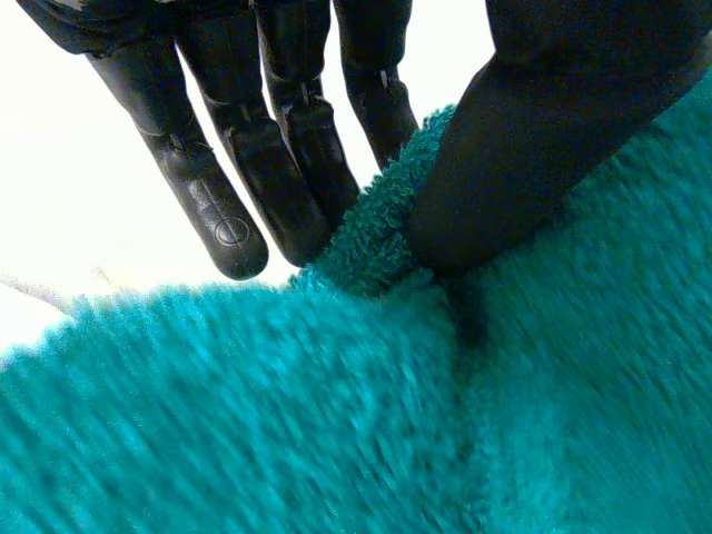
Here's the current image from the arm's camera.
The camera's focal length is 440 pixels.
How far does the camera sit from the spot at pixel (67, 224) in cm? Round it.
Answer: 46 cm
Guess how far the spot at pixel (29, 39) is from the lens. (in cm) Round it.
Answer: 43 cm
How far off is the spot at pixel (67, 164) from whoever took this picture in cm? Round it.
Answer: 46 cm
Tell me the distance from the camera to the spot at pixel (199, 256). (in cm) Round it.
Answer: 50 cm
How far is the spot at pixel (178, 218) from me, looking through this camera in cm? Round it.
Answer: 49 cm
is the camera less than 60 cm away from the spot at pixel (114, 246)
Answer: Yes
